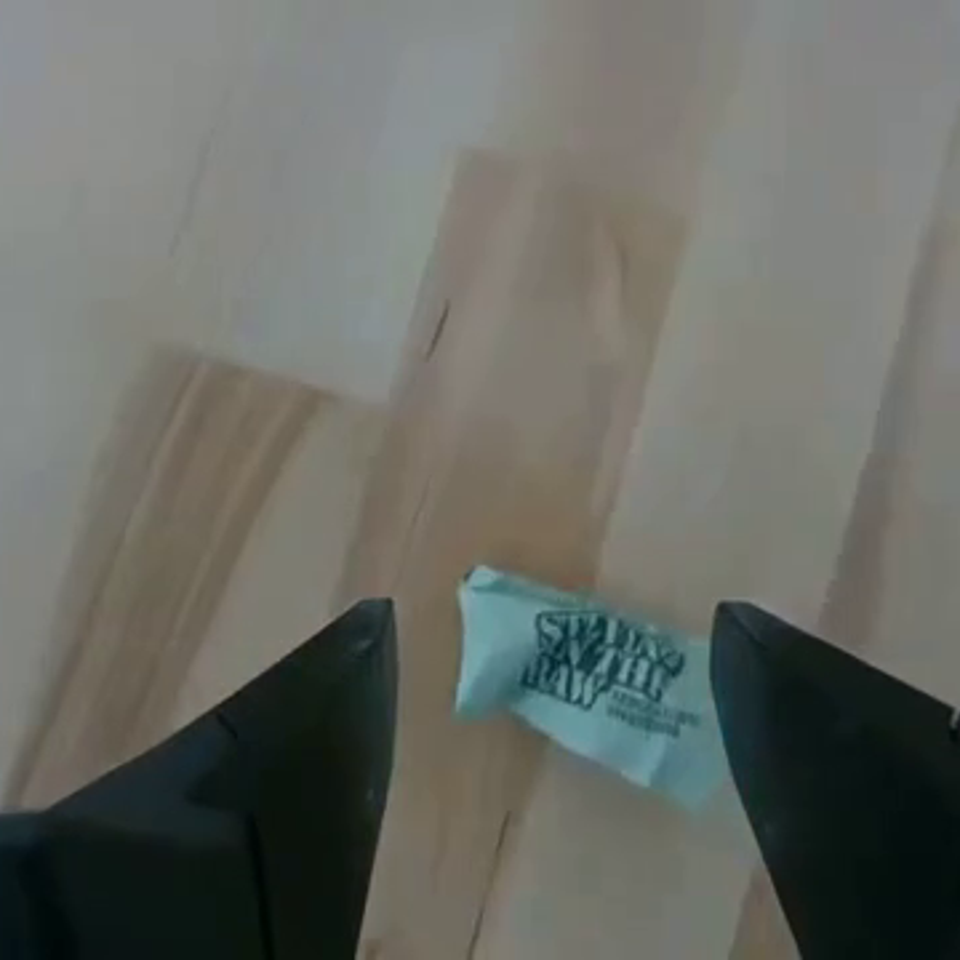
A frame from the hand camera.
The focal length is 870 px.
Query: The sachet at (588,678) sideways from the fingers: how far?
Result: Right by 0.008 m
Query: How far ahead of your fingertips is the sachet at (588,678), counting only the way the gripper faces?
Result: 0.033 m
